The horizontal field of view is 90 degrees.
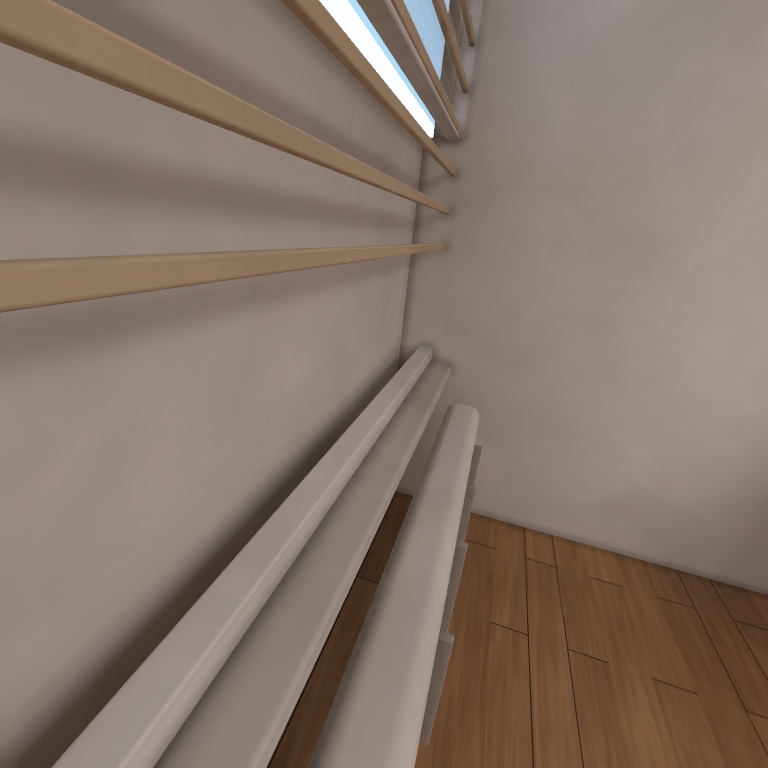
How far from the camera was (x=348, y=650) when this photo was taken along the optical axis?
4.077ft

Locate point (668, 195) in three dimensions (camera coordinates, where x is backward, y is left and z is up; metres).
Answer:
(-1.268, -0.946, 0.627)

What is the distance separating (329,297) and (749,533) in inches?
75.67

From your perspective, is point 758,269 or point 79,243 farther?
point 758,269

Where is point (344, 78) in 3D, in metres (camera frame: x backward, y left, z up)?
(-0.777, 0.081, 0.623)

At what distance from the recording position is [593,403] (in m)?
1.564

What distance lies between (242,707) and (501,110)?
5.563 ft

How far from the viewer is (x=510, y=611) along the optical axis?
1428 mm

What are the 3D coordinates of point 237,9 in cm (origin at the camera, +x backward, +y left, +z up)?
(-48.5, 18.7, 47.7)

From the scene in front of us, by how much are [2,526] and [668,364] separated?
70.84 inches

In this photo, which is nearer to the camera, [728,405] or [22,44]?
[22,44]

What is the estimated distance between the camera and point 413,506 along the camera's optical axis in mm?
924

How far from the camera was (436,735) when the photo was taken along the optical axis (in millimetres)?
1055

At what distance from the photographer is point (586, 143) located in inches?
50.64

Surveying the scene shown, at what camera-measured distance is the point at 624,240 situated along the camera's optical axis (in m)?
1.346

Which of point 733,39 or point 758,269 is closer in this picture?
point 733,39

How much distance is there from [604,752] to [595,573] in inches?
26.85

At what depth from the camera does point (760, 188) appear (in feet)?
3.918

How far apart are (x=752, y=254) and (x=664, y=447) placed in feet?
2.441

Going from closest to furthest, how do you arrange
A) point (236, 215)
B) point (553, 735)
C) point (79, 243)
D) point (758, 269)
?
point (79, 243) → point (236, 215) → point (553, 735) → point (758, 269)

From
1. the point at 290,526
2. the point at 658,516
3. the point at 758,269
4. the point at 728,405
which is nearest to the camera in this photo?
the point at 290,526

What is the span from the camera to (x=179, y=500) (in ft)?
1.845

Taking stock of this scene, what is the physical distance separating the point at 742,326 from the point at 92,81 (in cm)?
180.5
